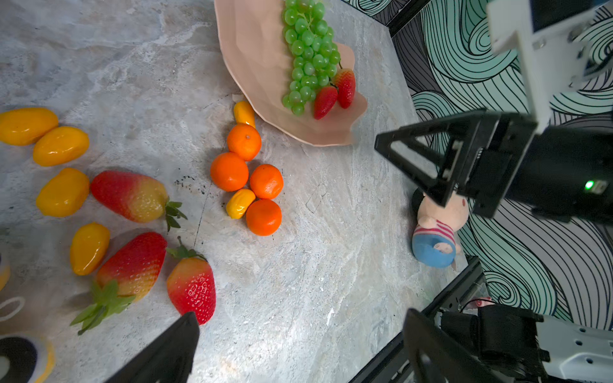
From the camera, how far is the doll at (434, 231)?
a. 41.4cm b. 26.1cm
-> a. 41.4cm
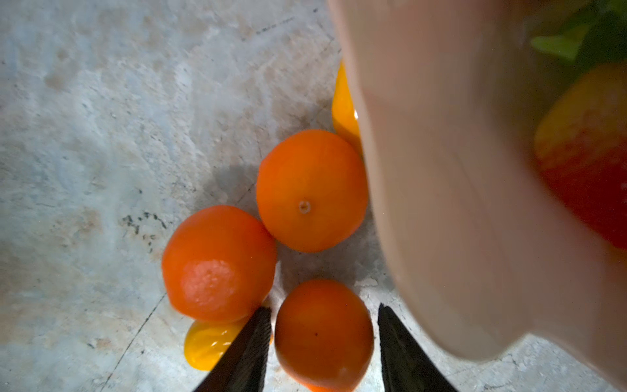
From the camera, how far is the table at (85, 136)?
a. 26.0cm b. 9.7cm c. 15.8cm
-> b. 9.7cm
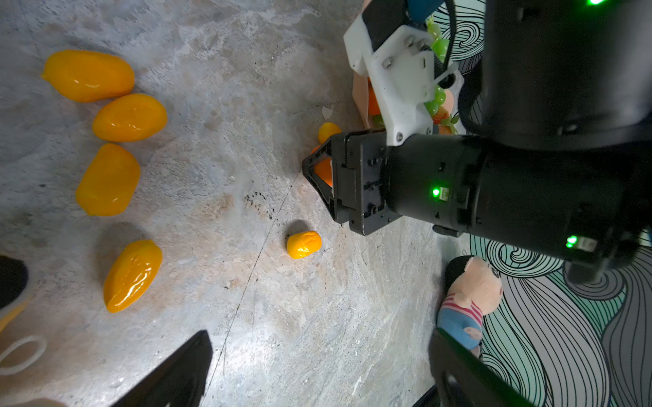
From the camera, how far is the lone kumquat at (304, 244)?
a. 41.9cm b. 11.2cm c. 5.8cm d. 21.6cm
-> d. 21.6cm
